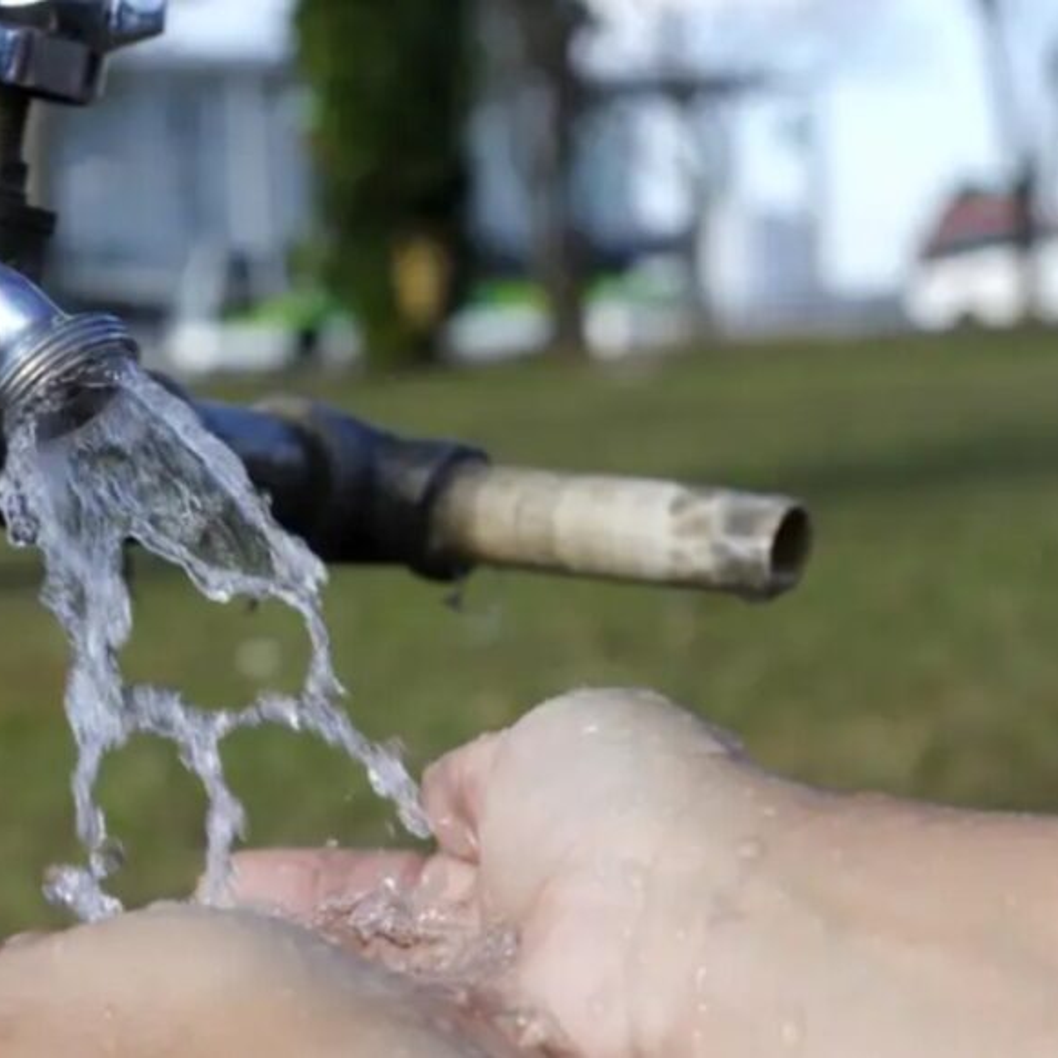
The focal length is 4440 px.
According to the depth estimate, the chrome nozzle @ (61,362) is 81 centimetres from the camera.
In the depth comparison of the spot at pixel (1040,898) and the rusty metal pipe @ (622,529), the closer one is the spot at pixel (1040,898).
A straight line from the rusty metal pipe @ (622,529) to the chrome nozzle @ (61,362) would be 29 centimetres long.
